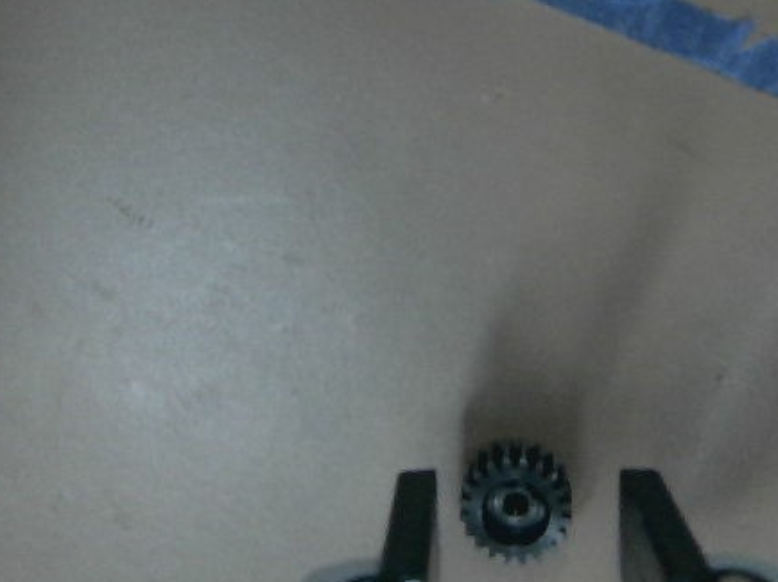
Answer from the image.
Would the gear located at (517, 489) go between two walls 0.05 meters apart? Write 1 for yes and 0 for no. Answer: 1
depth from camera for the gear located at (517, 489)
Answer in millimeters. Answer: Roughly 160 millimeters.
